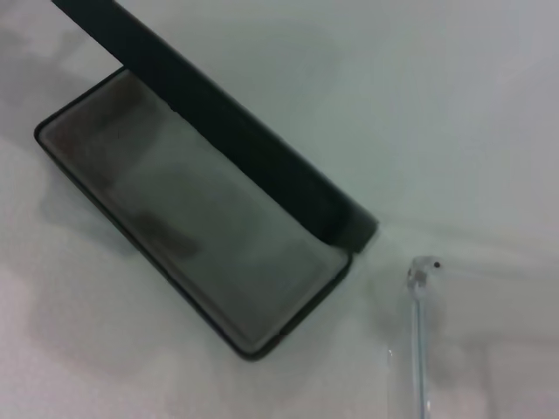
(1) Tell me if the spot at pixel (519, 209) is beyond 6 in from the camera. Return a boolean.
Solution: true
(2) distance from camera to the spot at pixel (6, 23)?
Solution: about 31.5 cm
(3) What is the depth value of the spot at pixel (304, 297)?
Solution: about 23.6 cm
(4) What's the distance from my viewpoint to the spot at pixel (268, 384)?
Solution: about 22.0 cm
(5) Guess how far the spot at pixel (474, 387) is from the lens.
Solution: about 21.9 cm
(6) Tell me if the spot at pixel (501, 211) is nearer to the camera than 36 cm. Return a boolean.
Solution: true
